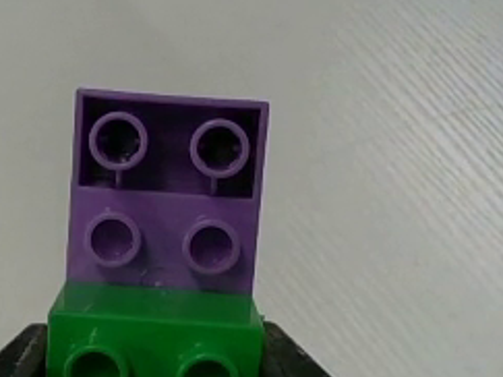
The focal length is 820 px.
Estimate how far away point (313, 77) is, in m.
0.393
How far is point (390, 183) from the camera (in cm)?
36.4
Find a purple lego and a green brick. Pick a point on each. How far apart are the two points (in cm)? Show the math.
Purple lego: at (166, 166), depth ≈ 13.4 cm
Green brick: at (152, 371), depth ≈ 12.0 cm
Difference in the image plane ≈ 3.1 cm
Depth difference = 13.4 - 12.0 = 1.4 cm
Straight-line distance = √(difference in the image plane² + depth difference²) = √(3.1² + 1.4²) = 3.4 cm
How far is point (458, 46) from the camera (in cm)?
36.9
